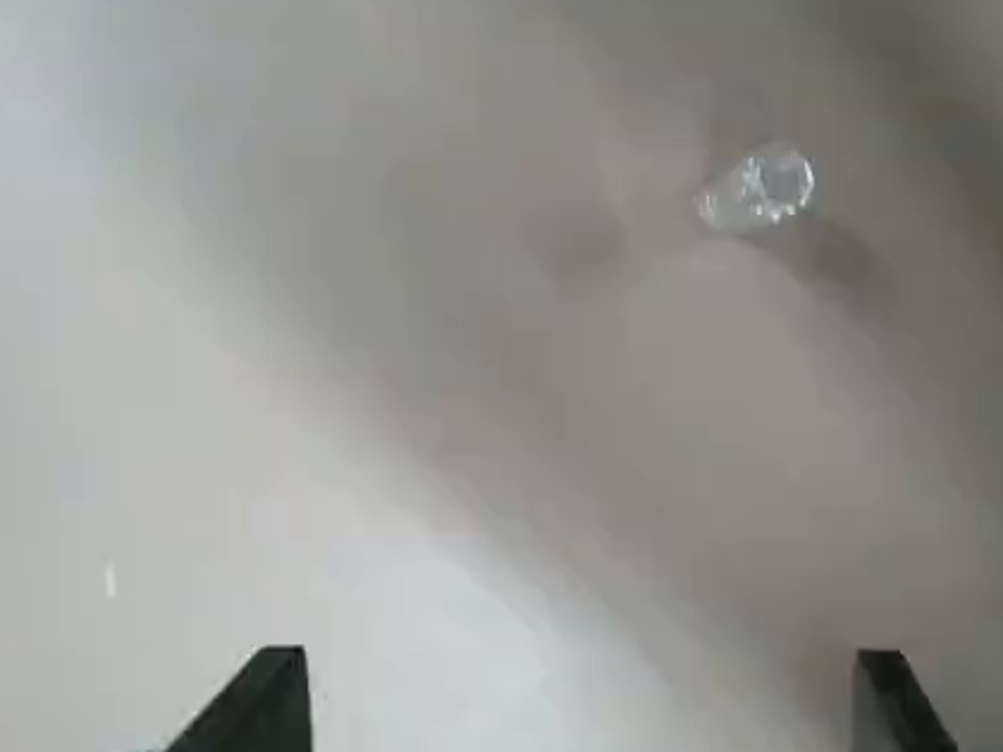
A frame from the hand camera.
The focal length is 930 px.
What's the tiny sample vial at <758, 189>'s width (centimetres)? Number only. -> 3.4
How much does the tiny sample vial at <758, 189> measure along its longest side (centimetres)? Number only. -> 5.5
